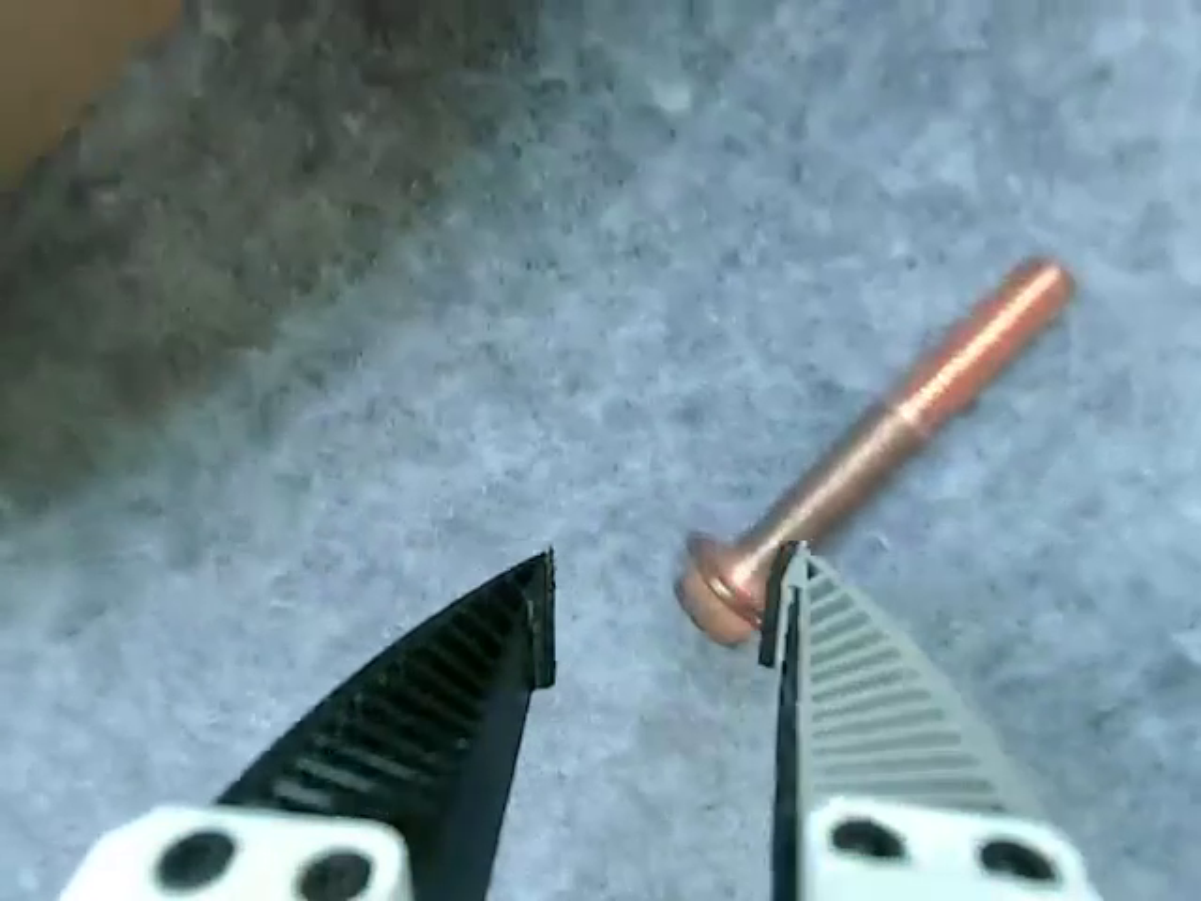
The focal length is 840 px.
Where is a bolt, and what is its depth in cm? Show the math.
Pixel: (873, 442)
Opposite edges: (691, 617), (1037, 258)
Size in pixels = sqrt((1037 - 691)^2 + (617 - 258)^2) = 499 px
True size ≈ 7.7 cm
Distance = focal length * true size / size in pixels = 840 * 7.7 / 499 = 13.0 cm
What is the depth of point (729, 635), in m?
0.14
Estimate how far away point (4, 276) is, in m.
0.13
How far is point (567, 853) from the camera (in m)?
0.17
